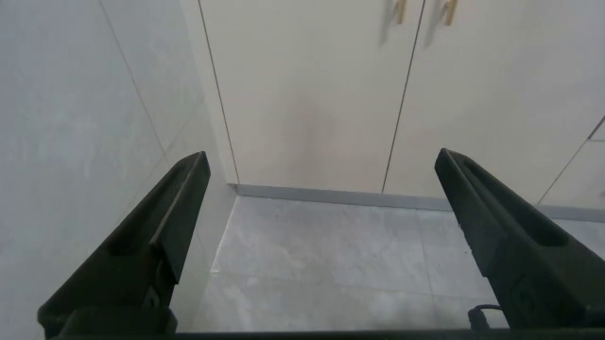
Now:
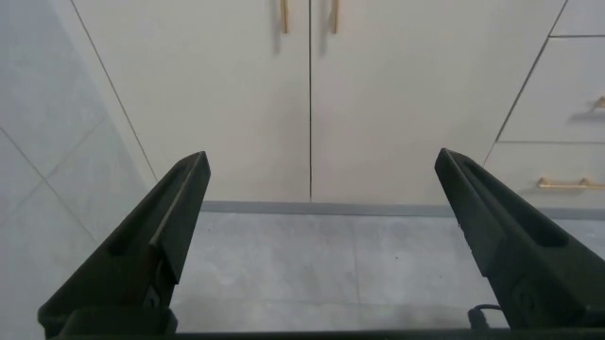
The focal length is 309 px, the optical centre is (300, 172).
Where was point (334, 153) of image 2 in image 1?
[416, 145]
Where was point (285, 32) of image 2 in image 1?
[399, 23]
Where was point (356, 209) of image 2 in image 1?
[421, 203]
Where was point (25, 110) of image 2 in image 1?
[155, 88]
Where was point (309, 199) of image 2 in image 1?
[381, 191]
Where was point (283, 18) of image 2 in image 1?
[400, 9]
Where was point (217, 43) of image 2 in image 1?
[328, 32]
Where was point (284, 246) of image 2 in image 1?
[352, 235]
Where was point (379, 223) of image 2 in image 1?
[443, 218]
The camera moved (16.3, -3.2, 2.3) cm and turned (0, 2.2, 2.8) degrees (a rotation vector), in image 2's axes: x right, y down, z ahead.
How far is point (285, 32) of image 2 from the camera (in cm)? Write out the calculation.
In image 1: (399, 23)
Lens distortion: small
With the camera's turn undone = (399, 23) rotated by (0, -2.2, -2.8) degrees = (379, 20)
Shift in x = 379 - 285 = 94 px
Pixels from centre = 379 - 300 = 79 px
Depth = (focal length · move right - pixels from centre · move ahead) / shift = (309 · 16.3 - 79 · 2.3) / 94 = (5036.7 - 181.7) / 94 = 4855 / 94 = 51.6 cm
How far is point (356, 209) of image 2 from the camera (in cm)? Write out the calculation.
In image 1: (421, 203)
Lens distortion: small
With the camera's turn undone = (421, 203) rotated by (0, -2.2, -2.8) degrees = (409, 197)
Shift in x = 409 - 356 = 53 px
Pixels from centre = 409 - 300 = 109 px
Depth = (focal length · move right - pixels from centre · move ahead) / shift = (309 · 16.3 - 109 · 2.3) / 53 = (5036.7 - 250.7) / 53 = 4786 / 53 = 90.3 cm
